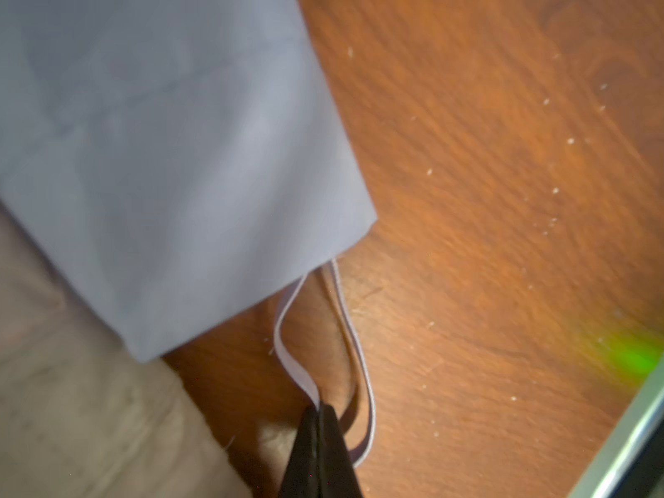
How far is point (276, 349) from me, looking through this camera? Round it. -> Looks like 9cm.
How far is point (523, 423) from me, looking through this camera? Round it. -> Looks like 12cm.
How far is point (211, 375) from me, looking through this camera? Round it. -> Looks like 9cm.
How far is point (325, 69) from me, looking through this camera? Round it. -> Looks like 8cm.
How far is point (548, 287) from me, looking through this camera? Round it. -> Looks like 11cm.
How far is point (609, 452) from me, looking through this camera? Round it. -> Looks like 14cm.
